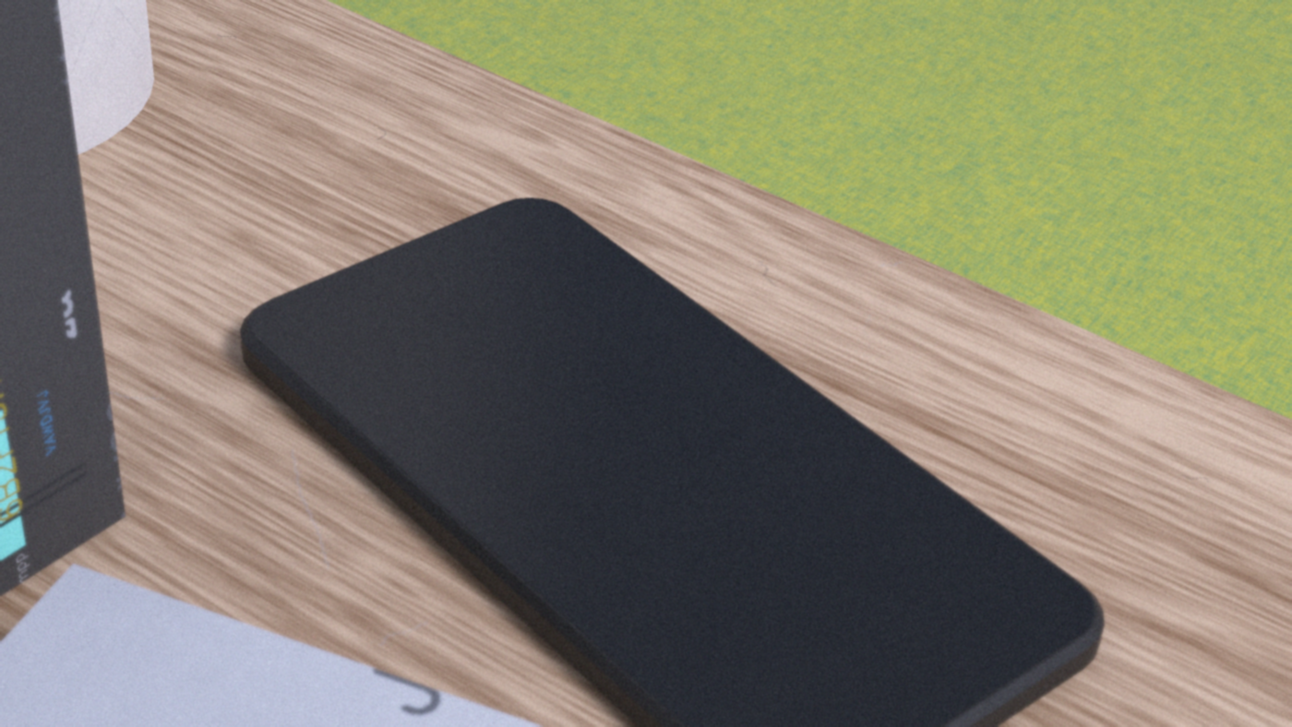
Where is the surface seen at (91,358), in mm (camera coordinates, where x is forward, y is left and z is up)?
(371, 91, 1)

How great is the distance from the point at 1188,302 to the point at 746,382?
5.642ft

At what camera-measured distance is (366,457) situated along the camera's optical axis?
40.2 centimetres

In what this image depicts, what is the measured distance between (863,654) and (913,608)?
14 mm

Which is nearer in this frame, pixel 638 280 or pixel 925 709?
pixel 925 709

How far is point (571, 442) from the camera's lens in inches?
15.93

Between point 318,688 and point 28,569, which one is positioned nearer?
point 318,688

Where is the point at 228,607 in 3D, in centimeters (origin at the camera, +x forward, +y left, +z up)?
(38.0, 7.0, -4.1)

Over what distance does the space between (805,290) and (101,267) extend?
0.141m

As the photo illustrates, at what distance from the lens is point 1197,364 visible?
6.555ft

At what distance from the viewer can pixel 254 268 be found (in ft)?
1.495

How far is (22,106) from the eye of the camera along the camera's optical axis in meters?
0.336

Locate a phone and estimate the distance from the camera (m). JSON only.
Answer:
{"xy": [664, 488], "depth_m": 0.396}

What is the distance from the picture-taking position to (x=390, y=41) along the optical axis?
0.529 meters

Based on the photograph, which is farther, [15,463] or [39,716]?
[15,463]

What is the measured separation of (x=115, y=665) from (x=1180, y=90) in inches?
84.98

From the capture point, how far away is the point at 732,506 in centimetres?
39.3

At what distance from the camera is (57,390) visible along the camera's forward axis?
368 mm
